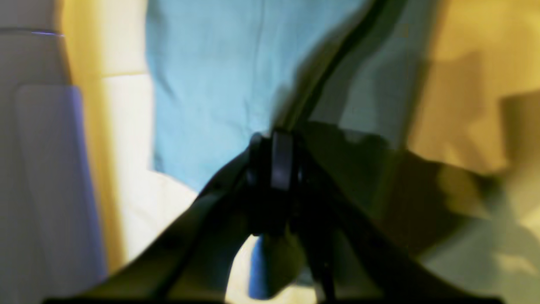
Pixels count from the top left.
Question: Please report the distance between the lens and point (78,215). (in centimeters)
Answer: 44.7 centimeters

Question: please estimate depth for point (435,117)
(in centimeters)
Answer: 12.2 centimeters

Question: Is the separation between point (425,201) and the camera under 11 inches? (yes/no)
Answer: yes

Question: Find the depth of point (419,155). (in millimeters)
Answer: 129 millimeters

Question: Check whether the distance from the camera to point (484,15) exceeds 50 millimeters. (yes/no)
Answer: yes

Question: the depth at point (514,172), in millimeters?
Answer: 108 millimeters

